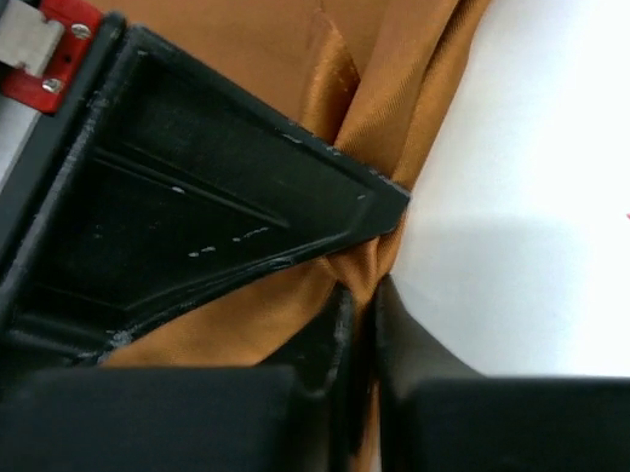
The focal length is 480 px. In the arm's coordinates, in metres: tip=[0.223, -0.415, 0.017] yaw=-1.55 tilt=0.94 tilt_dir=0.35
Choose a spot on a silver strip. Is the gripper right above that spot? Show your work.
Silver strip: at (5, 121)
Where the gripper would land: (374, 282)
Error right in the picture ≈ -0.024 m
Error up in the picture ≈ 0.037 m
Picture right, in the arm's axes = (cos(yaw), sin(yaw)) = (cos(-1.55), sin(-1.55)) = (0.021, -1.000)
Picture up, in the arm's axes = (-sin(yaw), cos(yaw)) = (1.000, 0.021)
Move = error right * picture right + error up * picture up = -0.024 * (0.021, -1.000) + 0.037 * (1.000, 0.021) = (0.036, 0.025) m
New position = tip + move = (0.223, -0.415) + (0.036, 0.025) = (0.259, -0.390) m
Length of the move = sqrt(0.036^2 + 0.025^2) = 0.044 m
Lined up (within 0.02 m)? 0.044 >= 0.02, so no
